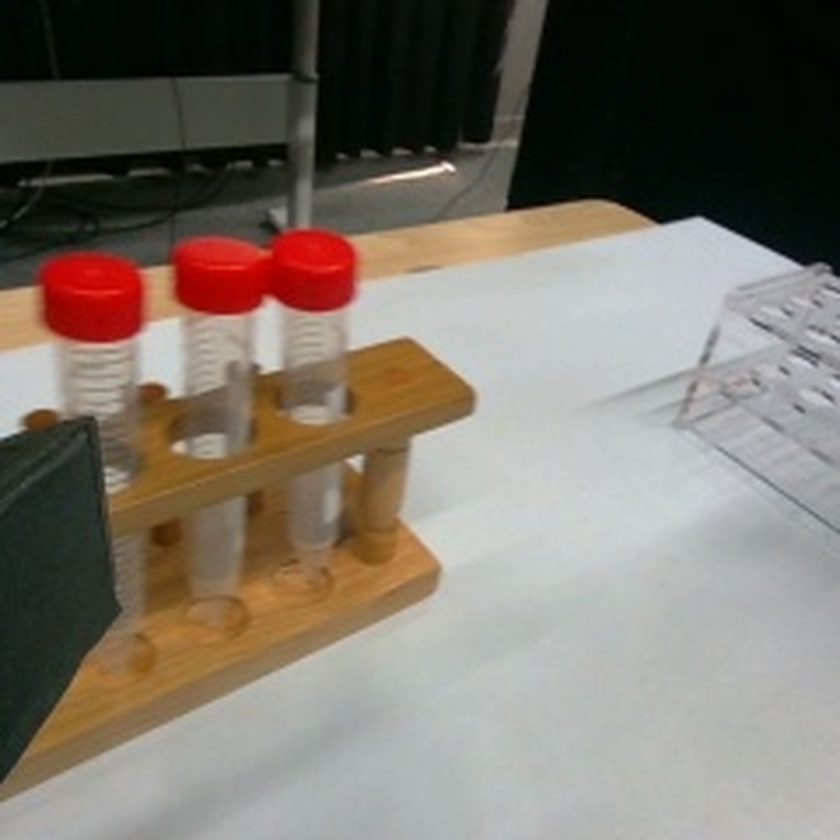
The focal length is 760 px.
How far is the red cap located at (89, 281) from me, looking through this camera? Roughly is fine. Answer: Depth: 0.15 meters.
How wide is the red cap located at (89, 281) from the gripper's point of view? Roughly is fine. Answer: Approximately 0.02 meters.
